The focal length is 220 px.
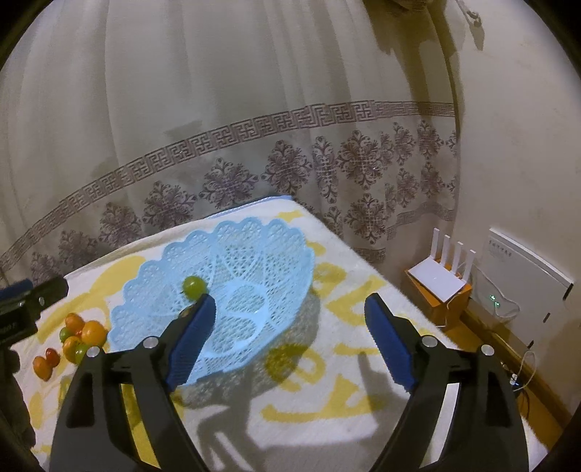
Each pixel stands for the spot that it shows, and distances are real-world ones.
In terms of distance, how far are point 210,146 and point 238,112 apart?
0.326 ft

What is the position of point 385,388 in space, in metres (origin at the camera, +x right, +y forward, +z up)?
(0.068, 0.120, -0.106)

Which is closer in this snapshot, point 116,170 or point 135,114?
point 135,114

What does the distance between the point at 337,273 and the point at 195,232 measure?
0.19 metres

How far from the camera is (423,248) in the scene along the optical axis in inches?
33.30

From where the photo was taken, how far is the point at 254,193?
0.54 metres

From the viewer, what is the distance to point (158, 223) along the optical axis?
0.49 meters

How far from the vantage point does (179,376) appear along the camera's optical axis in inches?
2.53

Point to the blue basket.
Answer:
(269, 236)

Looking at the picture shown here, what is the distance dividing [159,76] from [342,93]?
0.41m

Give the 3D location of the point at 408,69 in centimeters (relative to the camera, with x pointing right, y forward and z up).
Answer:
(39.3, 49.2, 55.3)

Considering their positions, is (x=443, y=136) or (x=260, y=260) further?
(x=443, y=136)

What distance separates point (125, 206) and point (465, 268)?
1.10 m

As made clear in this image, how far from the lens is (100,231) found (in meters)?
0.42

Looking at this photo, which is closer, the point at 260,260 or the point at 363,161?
the point at 260,260

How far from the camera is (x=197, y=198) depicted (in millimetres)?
505

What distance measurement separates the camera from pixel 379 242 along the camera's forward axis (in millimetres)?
589

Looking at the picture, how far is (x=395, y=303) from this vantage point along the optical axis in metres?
0.18
